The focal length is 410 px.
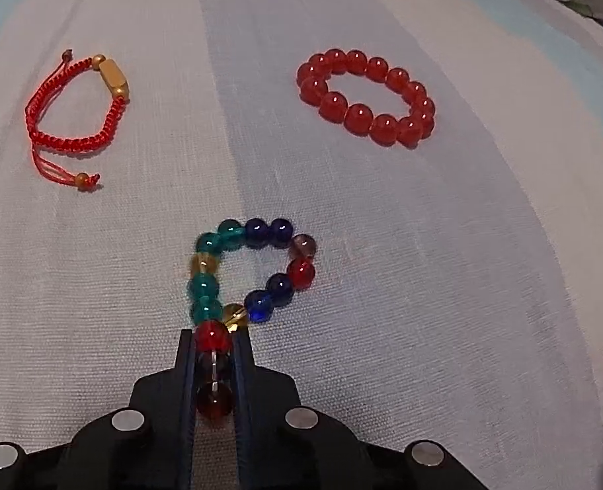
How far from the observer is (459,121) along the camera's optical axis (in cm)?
20.9

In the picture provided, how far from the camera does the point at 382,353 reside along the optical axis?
131 mm

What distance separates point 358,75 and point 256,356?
0.16 meters

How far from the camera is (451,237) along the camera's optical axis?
0.535 ft

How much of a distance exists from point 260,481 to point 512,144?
22.0cm

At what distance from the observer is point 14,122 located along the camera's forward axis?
0.15 meters

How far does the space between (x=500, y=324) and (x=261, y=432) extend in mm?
112

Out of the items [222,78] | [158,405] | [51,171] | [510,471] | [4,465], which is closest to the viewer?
[4,465]

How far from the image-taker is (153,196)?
0.470ft

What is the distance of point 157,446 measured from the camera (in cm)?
6.9

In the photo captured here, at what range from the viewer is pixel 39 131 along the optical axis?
143 millimetres

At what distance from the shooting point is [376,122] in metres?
0.18

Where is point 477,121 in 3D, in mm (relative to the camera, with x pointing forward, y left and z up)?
(214, -105, 70)

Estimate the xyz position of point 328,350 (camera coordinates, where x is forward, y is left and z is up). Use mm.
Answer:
(127, -10, -33)

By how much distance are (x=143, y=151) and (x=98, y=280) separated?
60 millimetres

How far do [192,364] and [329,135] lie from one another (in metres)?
0.12

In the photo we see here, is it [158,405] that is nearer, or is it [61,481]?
[61,481]

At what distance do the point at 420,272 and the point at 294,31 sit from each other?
17.0 cm

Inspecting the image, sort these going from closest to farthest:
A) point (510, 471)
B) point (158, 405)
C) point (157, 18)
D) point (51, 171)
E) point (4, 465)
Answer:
point (4, 465) < point (158, 405) < point (510, 471) < point (51, 171) < point (157, 18)

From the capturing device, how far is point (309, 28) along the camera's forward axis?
9.31 inches

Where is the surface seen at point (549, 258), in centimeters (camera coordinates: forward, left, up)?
(17.1, -12.2, -0.6)

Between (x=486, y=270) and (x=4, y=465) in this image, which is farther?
(x=486, y=270)
